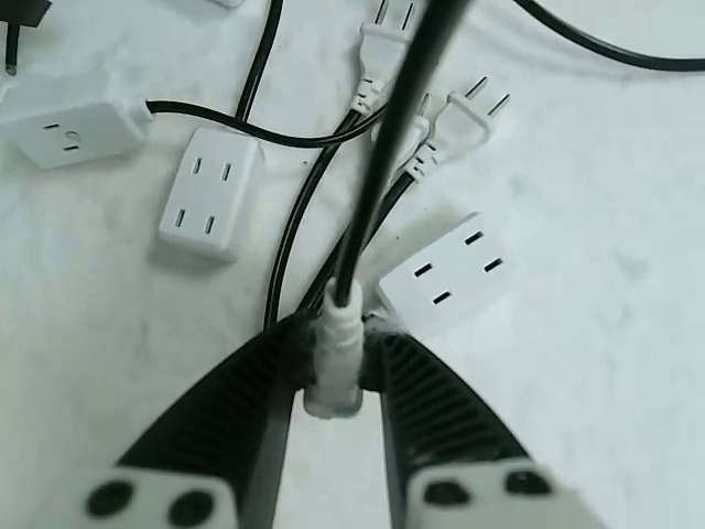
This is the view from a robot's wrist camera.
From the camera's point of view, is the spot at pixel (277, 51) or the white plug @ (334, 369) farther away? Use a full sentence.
Checking the white plug @ (334, 369) against the spot at pixel (277, 51), the farther from the camera turns out to be the spot at pixel (277, 51).

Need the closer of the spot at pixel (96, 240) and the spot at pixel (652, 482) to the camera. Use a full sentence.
Looking at the spot at pixel (96, 240) and the spot at pixel (652, 482), what sits nearer the lens is the spot at pixel (652, 482).

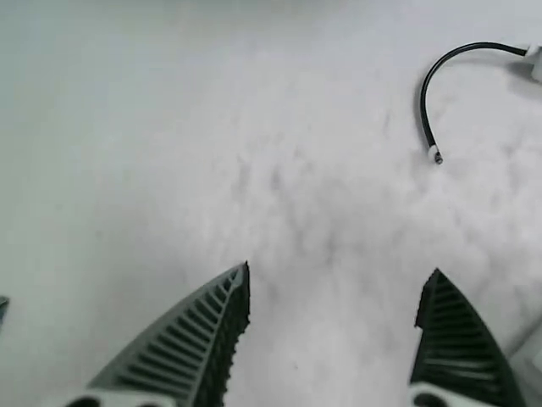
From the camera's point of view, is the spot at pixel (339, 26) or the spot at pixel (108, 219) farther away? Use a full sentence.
Checking the spot at pixel (108, 219) against the spot at pixel (339, 26), the farther from the camera turns out to be the spot at pixel (339, 26).

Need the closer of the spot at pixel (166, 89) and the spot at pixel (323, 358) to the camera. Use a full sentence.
Looking at the spot at pixel (166, 89) and the spot at pixel (323, 358), what sits nearer the lens is the spot at pixel (323, 358).

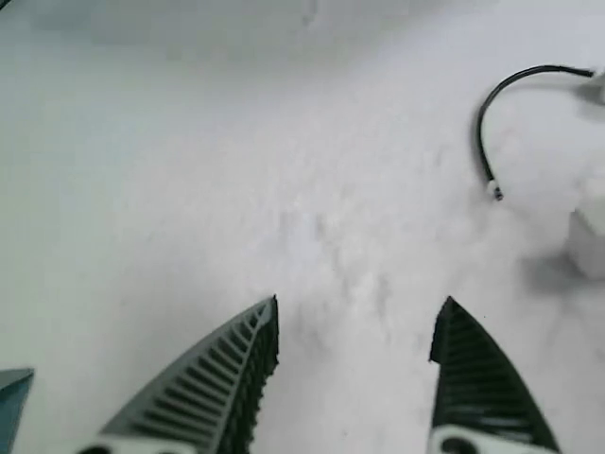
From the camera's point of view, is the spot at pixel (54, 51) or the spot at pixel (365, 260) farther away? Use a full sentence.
Checking the spot at pixel (365, 260) against the spot at pixel (54, 51), the farther from the camera turns out to be the spot at pixel (54, 51).

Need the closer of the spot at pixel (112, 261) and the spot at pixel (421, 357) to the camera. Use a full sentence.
Looking at the spot at pixel (112, 261) and the spot at pixel (421, 357), what sits nearer the lens is the spot at pixel (421, 357).

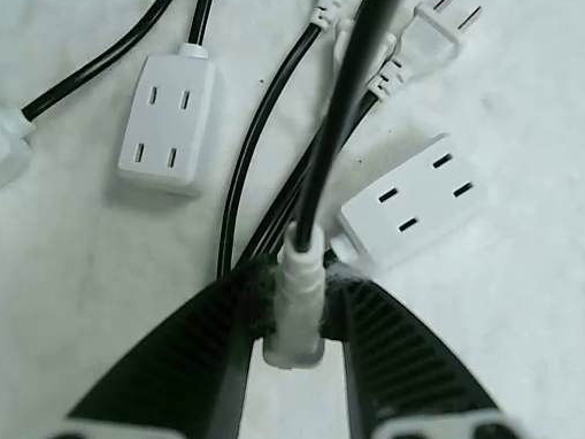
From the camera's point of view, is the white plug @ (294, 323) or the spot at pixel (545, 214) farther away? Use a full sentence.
Checking the spot at pixel (545, 214) against the white plug @ (294, 323), the farther from the camera turns out to be the spot at pixel (545, 214).

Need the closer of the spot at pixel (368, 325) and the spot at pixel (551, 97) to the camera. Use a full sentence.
Looking at the spot at pixel (368, 325) and the spot at pixel (551, 97), what sits nearer the lens is the spot at pixel (368, 325).

